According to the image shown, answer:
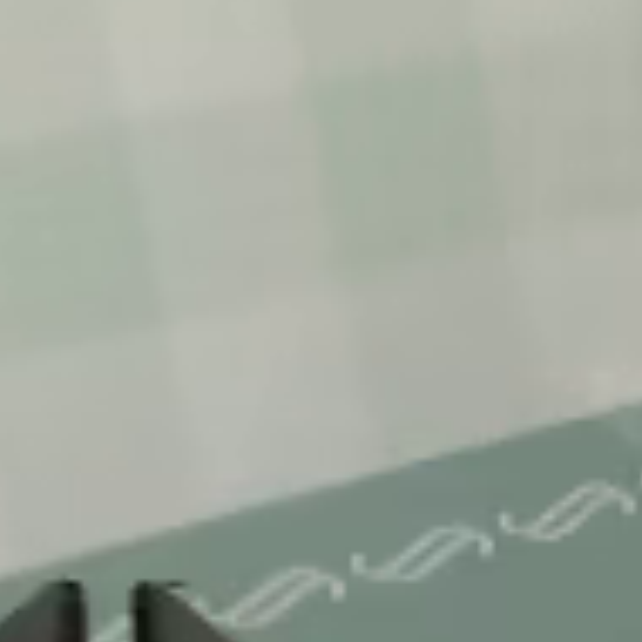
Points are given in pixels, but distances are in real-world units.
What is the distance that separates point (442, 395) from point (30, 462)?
90 mm

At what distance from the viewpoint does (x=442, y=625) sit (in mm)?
349

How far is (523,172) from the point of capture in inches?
14.04

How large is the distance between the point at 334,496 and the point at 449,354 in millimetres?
39

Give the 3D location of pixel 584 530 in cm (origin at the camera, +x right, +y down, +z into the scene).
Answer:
(5.7, 4.6, 36.3)

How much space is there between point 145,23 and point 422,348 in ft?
0.292

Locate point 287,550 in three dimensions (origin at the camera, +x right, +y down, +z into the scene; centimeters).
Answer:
(-0.7, 4.8, 33.6)

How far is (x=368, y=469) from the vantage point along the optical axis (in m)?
0.343

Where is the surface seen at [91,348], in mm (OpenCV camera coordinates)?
(-45, 5, 320)

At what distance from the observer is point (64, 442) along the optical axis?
31.7 centimetres

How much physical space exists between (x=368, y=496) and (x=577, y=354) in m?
0.058

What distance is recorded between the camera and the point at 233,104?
33.1 centimetres

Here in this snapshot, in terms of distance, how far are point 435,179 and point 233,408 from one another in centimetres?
6.6

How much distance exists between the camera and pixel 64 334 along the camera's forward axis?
31.7 cm

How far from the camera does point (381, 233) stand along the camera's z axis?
1.129 ft

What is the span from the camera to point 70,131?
12.50 inches

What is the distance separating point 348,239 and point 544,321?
0.161 feet

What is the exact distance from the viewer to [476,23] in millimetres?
352
